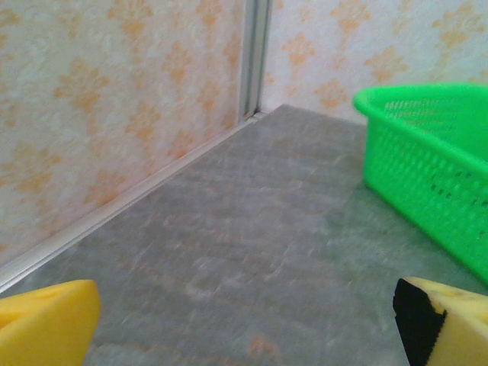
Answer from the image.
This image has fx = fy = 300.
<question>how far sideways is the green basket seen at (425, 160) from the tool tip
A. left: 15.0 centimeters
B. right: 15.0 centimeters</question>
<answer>B. right: 15.0 centimeters</answer>
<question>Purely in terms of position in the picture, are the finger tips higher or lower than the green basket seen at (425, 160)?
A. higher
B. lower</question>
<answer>B. lower</answer>
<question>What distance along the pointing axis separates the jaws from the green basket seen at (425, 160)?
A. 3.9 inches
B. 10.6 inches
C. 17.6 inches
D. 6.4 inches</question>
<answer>D. 6.4 inches</answer>
